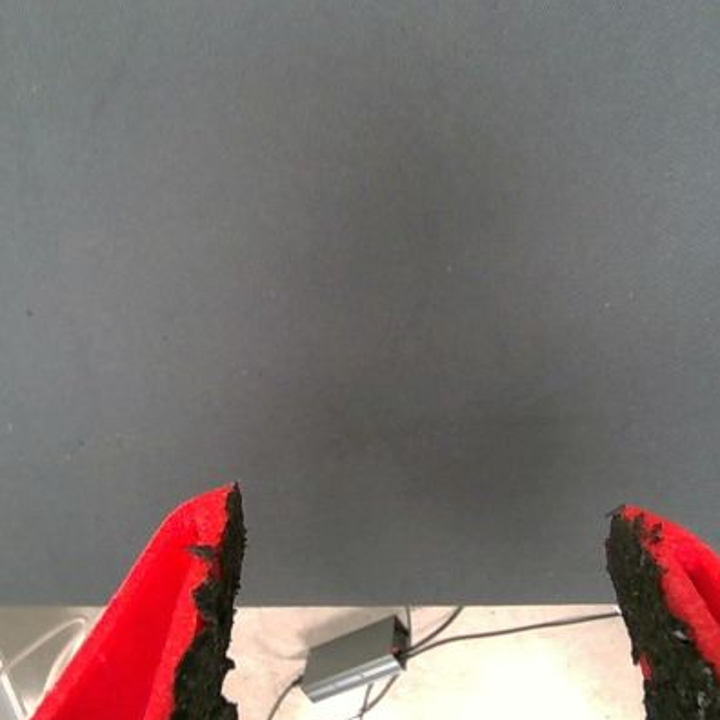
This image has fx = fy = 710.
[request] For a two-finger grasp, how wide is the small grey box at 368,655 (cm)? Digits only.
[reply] 10.7
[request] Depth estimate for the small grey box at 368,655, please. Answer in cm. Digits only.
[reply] 143.2
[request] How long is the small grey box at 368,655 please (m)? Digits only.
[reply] 0.237
